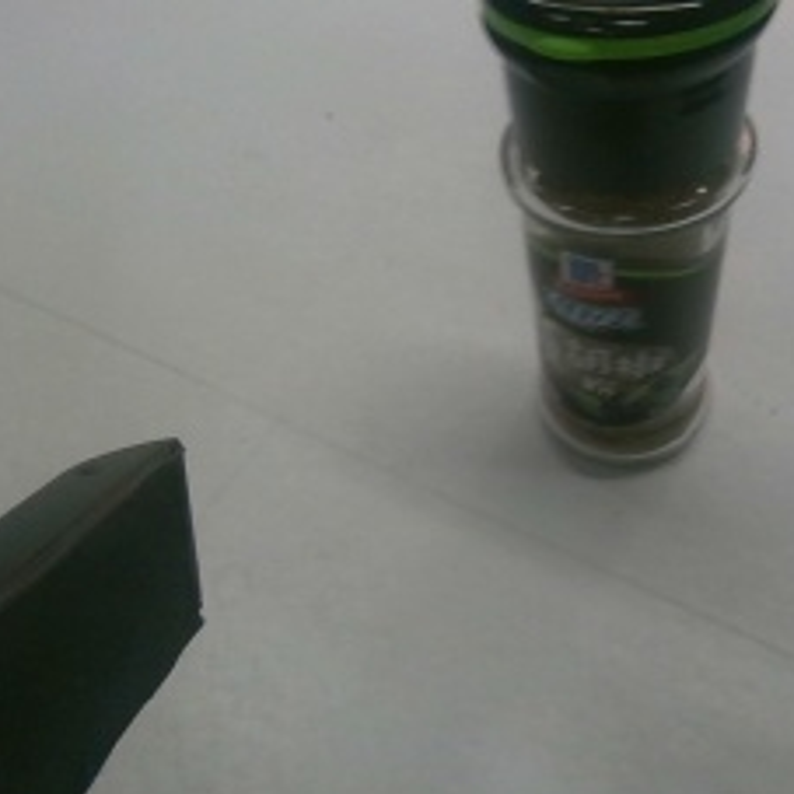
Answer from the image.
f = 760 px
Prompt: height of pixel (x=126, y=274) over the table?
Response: Approximately 0.0 cm.

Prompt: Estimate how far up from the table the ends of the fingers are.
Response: Approximately 6.4 cm.

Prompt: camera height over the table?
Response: Approximately 16.2 cm.

